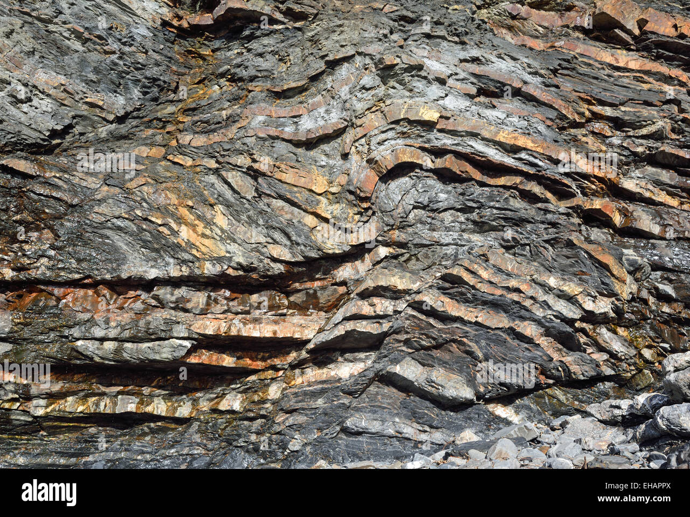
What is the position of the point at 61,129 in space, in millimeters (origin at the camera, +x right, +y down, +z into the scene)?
(-6730, -3072, 10736)

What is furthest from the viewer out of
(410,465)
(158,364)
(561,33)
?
(561,33)

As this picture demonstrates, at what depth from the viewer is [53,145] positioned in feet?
35.0

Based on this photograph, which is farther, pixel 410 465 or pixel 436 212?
pixel 436 212

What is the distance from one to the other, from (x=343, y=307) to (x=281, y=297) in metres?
1.57

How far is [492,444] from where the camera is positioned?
8.31 metres

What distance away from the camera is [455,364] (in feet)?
31.8

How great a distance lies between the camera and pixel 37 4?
35.2 feet

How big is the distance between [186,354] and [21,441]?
13.4 feet

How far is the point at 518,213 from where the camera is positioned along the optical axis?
1025 cm

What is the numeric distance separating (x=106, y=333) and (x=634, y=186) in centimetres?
1236

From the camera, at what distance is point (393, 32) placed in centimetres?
1173

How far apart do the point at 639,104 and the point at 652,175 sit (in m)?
1.90

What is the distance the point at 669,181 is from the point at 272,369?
10.3 metres

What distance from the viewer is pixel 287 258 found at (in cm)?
1032

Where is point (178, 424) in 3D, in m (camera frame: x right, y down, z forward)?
(-3.65, 3.66, 9.91)

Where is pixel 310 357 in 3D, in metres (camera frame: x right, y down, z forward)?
(-0.76, 2.20, 10.03)

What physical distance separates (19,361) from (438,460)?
8882 mm

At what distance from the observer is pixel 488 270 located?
984 centimetres

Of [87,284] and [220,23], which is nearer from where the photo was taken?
[87,284]

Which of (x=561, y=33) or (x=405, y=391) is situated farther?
(x=561, y=33)

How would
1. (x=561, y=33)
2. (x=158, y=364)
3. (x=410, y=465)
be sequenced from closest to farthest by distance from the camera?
(x=410, y=465)
(x=158, y=364)
(x=561, y=33)

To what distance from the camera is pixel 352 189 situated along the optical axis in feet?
34.8
